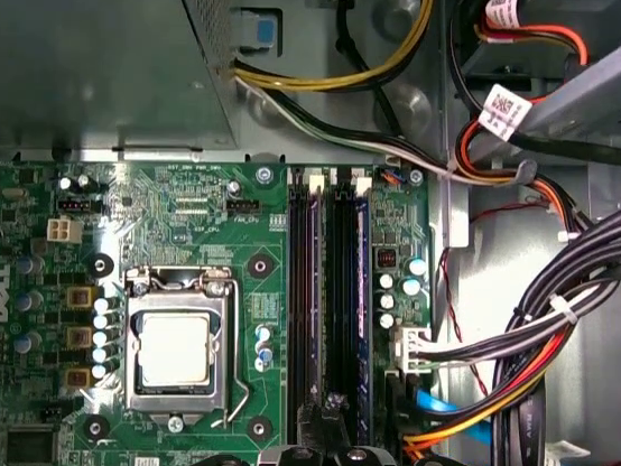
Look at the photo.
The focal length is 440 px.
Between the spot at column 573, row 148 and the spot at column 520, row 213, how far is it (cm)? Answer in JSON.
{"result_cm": 8.6}
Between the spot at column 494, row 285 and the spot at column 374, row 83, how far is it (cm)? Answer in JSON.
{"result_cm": 12.1}
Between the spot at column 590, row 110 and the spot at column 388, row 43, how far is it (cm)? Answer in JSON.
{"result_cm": 12.7}
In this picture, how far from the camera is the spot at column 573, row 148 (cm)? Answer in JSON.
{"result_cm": 15.6}
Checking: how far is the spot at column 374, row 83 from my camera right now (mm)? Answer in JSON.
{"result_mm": 194}
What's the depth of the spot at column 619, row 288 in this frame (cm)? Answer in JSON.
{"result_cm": 23.7}
